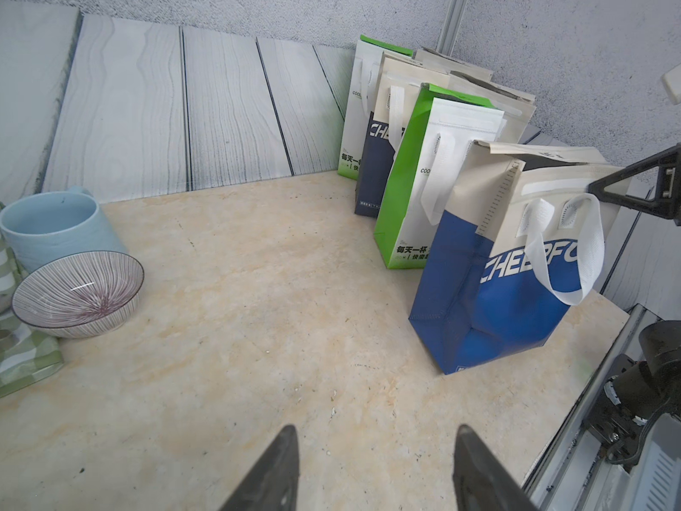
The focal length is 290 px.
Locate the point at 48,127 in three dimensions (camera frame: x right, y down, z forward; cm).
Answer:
(-40.9, -16.8, 45.2)

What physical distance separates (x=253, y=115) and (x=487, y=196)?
1.668ft

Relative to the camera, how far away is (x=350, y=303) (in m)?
0.46

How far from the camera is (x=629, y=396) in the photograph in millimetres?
365

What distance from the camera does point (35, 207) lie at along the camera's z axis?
381 mm

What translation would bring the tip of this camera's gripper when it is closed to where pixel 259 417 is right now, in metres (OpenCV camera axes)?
(-0.097, 0.115, 0.227)

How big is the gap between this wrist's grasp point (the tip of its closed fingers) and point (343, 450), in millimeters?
261

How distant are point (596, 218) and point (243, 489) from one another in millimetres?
394

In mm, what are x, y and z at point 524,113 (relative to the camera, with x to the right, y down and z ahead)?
(368, -264, 546)

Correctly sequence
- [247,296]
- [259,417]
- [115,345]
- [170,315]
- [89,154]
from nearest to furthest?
[259,417] < [115,345] < [170,315] < [247,296] < [89,154]

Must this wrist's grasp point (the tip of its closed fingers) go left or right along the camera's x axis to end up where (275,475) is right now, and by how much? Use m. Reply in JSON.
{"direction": "left", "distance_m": 0.025}

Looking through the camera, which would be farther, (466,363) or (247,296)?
(247,296)

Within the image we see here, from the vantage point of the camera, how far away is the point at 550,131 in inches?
25.00

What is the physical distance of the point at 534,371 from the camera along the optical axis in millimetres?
422

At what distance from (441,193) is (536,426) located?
13.44 inches

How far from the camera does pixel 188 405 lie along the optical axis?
1.050ft

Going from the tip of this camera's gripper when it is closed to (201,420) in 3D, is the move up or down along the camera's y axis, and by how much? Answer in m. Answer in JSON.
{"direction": "down", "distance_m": 0.110}

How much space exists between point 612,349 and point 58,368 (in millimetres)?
796

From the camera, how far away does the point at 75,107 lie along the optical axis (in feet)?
1.50

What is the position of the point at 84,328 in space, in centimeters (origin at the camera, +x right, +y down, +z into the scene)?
(-26.5, 7.2, 32.2)

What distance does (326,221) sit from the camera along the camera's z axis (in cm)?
59.9

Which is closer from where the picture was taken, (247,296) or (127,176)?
(247,296)

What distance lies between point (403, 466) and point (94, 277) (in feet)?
1.36

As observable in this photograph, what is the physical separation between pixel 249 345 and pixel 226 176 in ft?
1.28

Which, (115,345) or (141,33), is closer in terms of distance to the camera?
(115,345)

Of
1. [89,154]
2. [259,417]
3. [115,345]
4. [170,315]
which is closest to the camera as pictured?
[259,417]

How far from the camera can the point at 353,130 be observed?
0.68 meters
